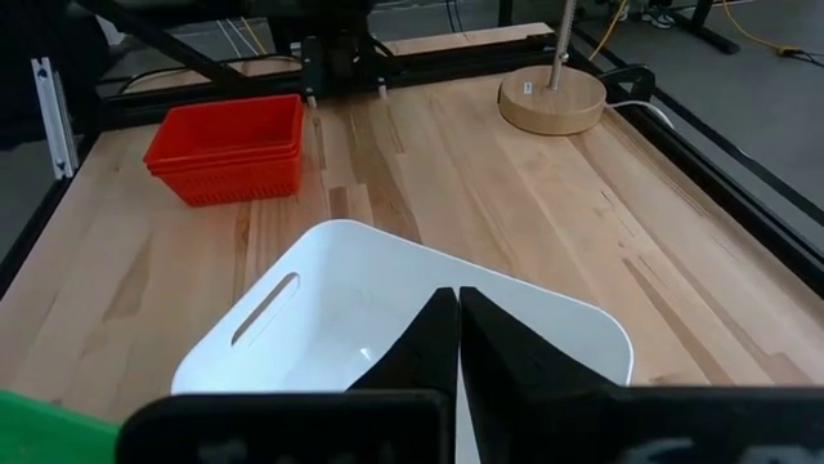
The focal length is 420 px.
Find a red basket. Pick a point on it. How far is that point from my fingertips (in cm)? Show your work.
Where the fingertips would meet: at (460, 304), depth: about 10.9 cm
Red basket: at (227, 168), depth: about 43.6 cm
Ahead = object depth - fingertip depth = 43.6 - 10.9 = 32.7 cm
Right of the fingertips: about -21.3 cm
Down from the fingertips: about -8.7 cm
Total distance = sqrt(ahead^2 + right^2 + down^2) = sqrt(32.7^2 + (-21.3)^2 + (-8.7)^2) = 40.0 cm
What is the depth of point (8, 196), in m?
0.515
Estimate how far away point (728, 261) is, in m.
0.393
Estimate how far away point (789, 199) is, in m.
1.810
